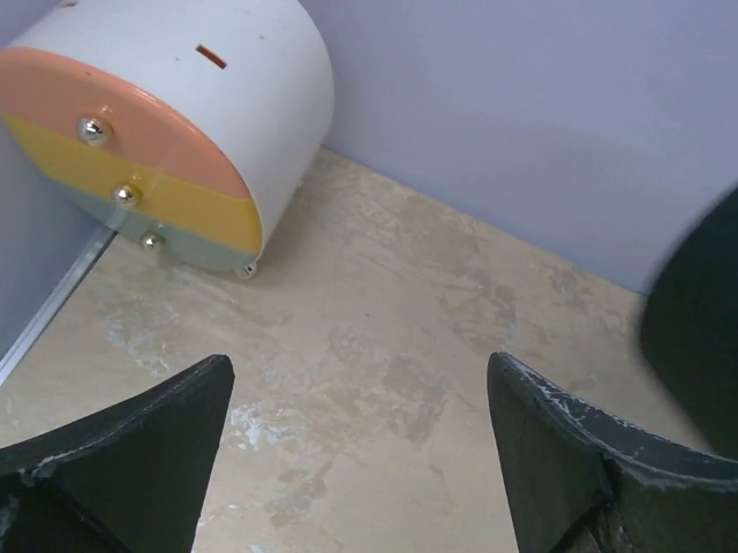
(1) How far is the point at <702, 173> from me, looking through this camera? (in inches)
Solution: Around 18.6 inches
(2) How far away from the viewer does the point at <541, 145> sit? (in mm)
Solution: Around 515 millimeters
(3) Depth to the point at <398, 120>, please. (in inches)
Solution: Around 22.0 inches
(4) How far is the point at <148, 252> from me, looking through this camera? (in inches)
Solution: Around 21.1 inches
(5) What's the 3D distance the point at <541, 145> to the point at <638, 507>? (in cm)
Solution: Around 50.3 centimeters
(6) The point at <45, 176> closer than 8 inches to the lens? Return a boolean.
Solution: False
